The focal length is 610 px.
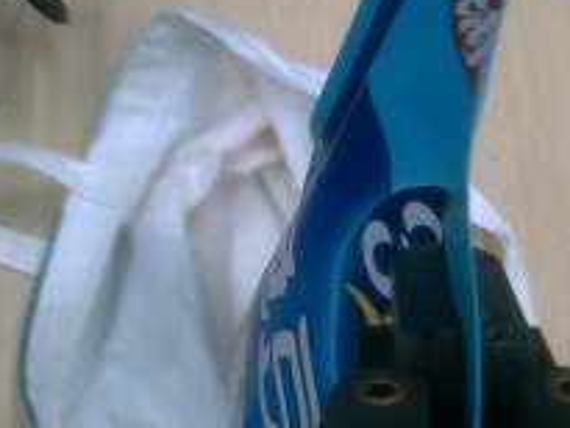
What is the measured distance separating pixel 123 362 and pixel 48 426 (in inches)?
2.04

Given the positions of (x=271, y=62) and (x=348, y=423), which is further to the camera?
(x=271, y=62)

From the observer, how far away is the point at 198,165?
38.3cm

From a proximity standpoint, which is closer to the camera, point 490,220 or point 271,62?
point 271,62

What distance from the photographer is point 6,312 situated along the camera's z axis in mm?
389

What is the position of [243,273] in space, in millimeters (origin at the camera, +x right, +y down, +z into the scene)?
(-26, 40, 406)

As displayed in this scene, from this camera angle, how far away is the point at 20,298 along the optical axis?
1.286ft

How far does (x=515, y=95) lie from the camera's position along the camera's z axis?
18.89 inches

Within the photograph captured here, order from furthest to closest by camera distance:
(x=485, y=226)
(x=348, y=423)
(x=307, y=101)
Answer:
(x=485, y=226) > (x=307, y=101) > (x=348, y=423)

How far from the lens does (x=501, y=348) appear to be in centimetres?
7.3

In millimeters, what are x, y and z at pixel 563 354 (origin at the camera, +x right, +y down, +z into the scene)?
(205, 103, 416)

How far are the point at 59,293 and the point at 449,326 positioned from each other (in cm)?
30.2

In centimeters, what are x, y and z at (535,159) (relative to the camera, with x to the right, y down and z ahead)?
(20.1, -4.4, 46.4)

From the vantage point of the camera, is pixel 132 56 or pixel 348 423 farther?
pixel 132 56

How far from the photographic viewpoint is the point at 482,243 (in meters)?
0.435

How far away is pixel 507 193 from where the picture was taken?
45.1 cm

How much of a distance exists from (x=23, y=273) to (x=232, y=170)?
141 millimetres

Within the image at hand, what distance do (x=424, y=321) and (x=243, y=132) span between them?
12.53 inches

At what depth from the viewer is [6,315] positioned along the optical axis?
0.388 metres

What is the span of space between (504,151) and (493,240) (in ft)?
0.255

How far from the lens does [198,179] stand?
14.98 inches

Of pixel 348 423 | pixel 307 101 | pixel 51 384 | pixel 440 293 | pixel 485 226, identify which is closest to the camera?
pixel 348 423

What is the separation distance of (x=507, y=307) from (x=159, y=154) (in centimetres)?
32.1
